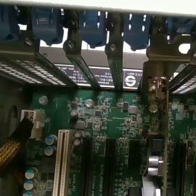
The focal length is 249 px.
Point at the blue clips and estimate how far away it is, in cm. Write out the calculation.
Pixel: (95, 24)
Edges: (80, 29), (105, 28)
Apparent size = sqrt((105 - 80)^2 + (29 - 28)^2) = 25 px
Real size: about 1.1 cm
Distance = focal length * real size / apparent size = 249 * 1.1 / 25 = 11.0 cm
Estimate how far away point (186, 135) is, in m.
0.227
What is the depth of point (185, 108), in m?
0.230
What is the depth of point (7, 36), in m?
0.114
